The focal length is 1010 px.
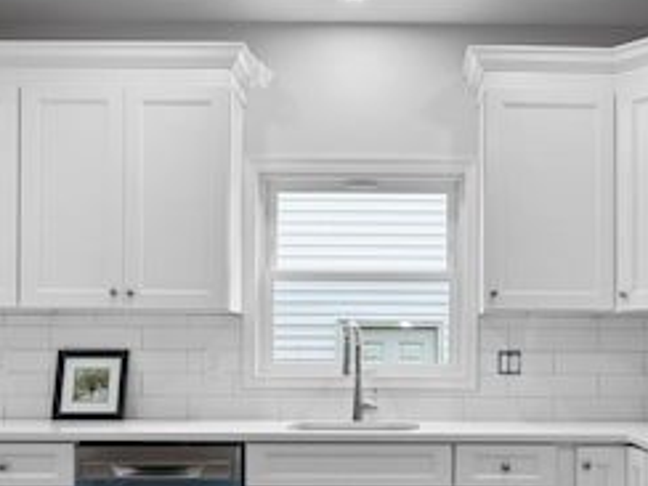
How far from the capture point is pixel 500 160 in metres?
4.04

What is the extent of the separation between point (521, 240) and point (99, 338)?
6.04 feet

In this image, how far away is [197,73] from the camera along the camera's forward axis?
417 cm

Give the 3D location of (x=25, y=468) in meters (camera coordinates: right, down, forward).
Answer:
(-1.08, 0.83, 3.77)

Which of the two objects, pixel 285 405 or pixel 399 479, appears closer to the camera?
pixel 399 479

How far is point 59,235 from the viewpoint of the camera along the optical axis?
13.6 feet

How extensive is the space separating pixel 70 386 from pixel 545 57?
2.38m

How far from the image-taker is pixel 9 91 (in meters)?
4.22

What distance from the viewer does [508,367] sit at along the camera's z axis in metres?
4.31

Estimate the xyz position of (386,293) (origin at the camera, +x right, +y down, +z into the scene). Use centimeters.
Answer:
(28, 22, 446)

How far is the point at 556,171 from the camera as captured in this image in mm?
4005

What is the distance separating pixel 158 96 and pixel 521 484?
6.79ft

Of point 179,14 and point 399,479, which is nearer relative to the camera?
point 399,479

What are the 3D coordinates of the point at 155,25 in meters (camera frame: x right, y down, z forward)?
(-0.71, -0.93, 4.63)

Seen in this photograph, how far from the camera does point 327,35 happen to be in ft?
14.9

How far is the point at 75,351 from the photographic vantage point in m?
4.43

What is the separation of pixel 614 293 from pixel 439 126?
42.6 inches

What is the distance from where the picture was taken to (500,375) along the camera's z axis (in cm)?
431

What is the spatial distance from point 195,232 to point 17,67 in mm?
942

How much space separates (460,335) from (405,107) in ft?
3.34
